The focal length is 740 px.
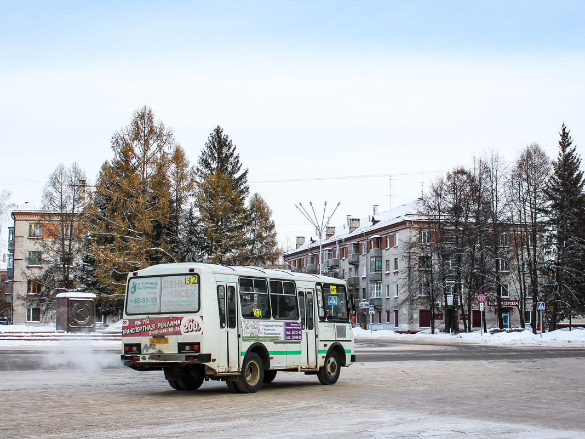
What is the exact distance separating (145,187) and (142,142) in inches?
124

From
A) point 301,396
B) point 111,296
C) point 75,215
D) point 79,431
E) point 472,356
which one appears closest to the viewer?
point 79,431

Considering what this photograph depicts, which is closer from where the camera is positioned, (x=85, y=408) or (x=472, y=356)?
(x=85, y=408)

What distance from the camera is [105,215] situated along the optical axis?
154ft

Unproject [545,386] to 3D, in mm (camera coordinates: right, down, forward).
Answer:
(5782, 3812, 17195)

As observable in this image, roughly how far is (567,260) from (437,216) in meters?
10.3

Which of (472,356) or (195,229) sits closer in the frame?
(472,356)

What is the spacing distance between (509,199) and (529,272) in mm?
5498

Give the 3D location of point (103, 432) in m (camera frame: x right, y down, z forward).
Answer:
(-2.37, 2.67, 9.24)

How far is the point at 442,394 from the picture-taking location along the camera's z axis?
14926mm

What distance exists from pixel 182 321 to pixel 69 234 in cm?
4771

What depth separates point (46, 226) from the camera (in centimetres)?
5699

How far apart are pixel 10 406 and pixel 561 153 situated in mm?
54812

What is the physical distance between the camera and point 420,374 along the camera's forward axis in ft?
67.1

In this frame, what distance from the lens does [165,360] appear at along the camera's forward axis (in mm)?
14006

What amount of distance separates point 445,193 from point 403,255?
1237 cm

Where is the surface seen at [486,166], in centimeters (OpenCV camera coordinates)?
(1466, -402, 5661)

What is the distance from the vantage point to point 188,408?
1209 cm

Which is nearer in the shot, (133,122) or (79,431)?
(79,431)

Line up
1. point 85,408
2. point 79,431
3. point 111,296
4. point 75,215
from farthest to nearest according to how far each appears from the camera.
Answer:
point 75,215
point 111,296
point 85,408
point 79,431

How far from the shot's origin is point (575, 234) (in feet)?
185

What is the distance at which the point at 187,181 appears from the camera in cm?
4722

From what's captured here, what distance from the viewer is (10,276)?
77941 millimetres
